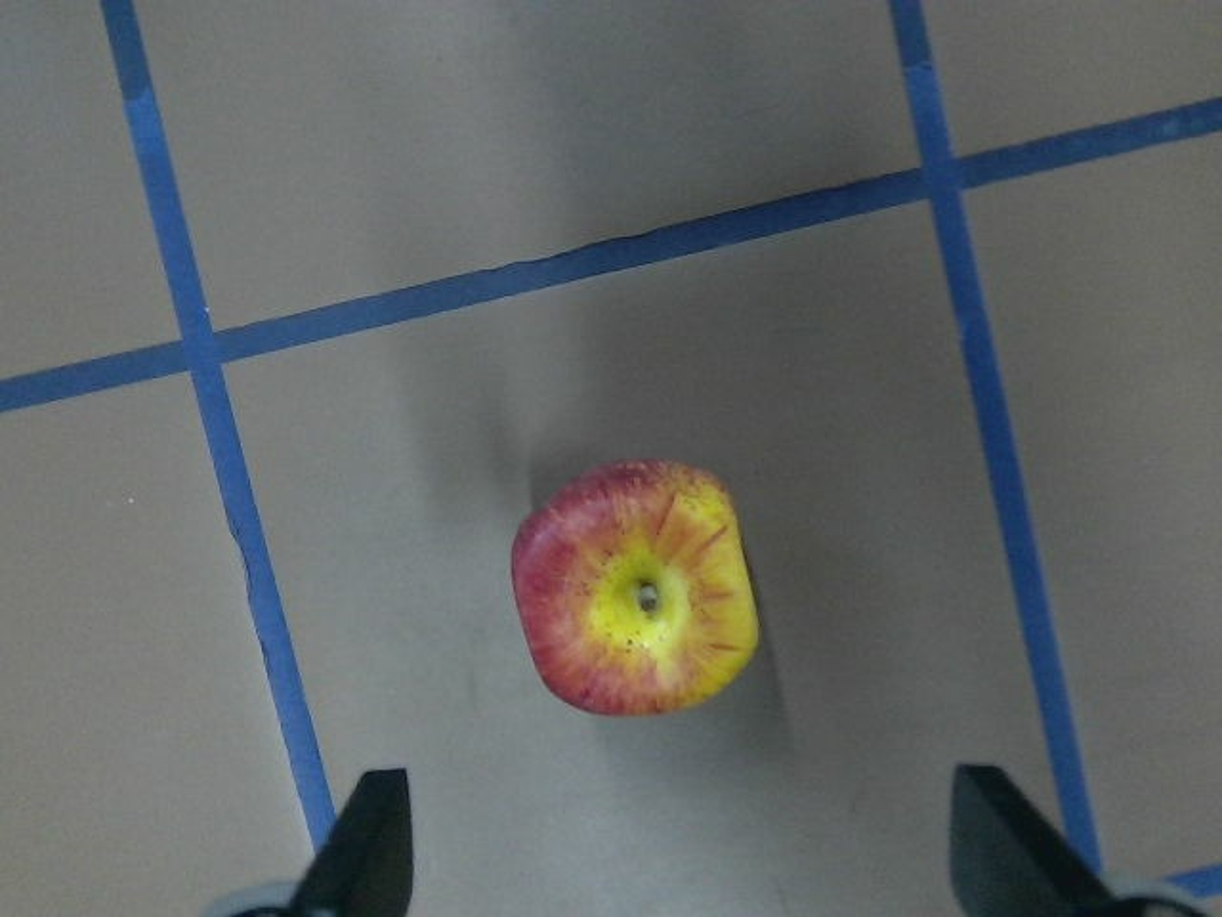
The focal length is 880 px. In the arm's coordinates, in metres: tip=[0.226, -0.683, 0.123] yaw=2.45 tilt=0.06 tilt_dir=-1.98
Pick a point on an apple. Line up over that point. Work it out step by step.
Apple: pixel (638, 589)
Going straight down, the gripper lands at: (669, 674)
Error right in the picture ≈ -0.007 m
Error up in the picture ≈ 0.021 m
Picture right, in the arm's axes = (cos(yaw), sin(yaw)) = (cos(2.45), sin(2.45)) = (-0.770, 0.638)
Picture up, in the arm's axes = (-sin(yaw), cos(yaw)) = (-0.638, -0.770)
Move = error right × picture right + error up × picture up = -0.007 × (-0.770, 0.638) + 0.021 × (-0.638, -0.770) = (-0.008, -0.021) m
Goal = tip + move = (0.226, -0.683) + (-0.008, -0.021) = (0.218, -0.704) m
Distance to move = √((-0.008)² + (-0.021)²) = 0.022 m
Already lined up (within 0.02 m)? 0.022 ≥ 0.02, so no
